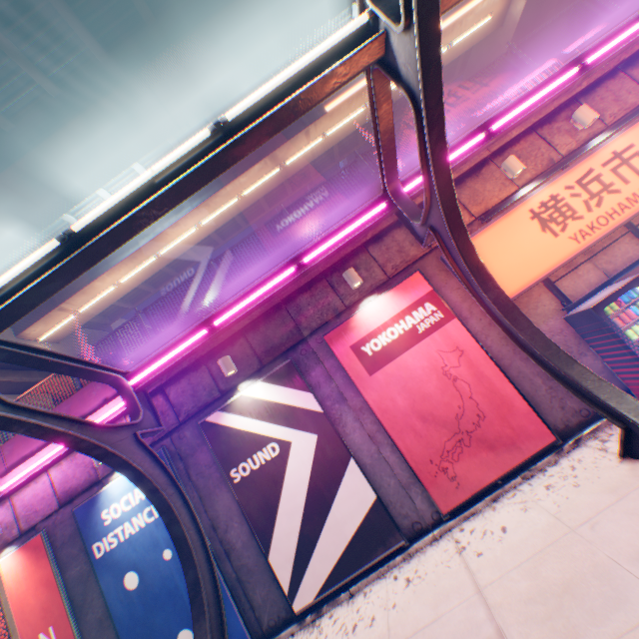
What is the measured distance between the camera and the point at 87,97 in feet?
30.7

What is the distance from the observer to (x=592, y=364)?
253 inches

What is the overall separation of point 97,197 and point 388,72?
13.6 m

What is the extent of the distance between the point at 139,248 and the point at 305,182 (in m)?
10.5

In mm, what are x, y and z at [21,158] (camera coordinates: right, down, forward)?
(-8709, -4712, 9336)

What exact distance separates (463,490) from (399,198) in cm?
601

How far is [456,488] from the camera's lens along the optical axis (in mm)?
6297

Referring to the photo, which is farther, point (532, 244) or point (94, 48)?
point (94, 48)

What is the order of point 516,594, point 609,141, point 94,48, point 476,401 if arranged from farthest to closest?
point 94,48
point 609,141
point 476,401
point 516,594

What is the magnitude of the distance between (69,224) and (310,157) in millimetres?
11146

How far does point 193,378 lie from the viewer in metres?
7.81

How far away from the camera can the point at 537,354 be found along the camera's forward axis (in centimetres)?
548

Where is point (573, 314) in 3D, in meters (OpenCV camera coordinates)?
(4.90, -0.11, 6.16)

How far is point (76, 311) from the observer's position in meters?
15.6

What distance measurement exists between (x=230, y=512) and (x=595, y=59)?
12.4 metres

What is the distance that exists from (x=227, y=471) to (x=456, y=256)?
6.58 metres

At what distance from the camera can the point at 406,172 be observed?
7969mm

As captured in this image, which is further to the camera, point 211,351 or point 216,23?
point 216,23

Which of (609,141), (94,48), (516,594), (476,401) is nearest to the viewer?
(516,594)

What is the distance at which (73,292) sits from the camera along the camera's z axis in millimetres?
14719

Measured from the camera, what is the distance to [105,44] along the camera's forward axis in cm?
952

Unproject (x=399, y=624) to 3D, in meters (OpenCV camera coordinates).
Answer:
(1.19, 4.52, 4.73)
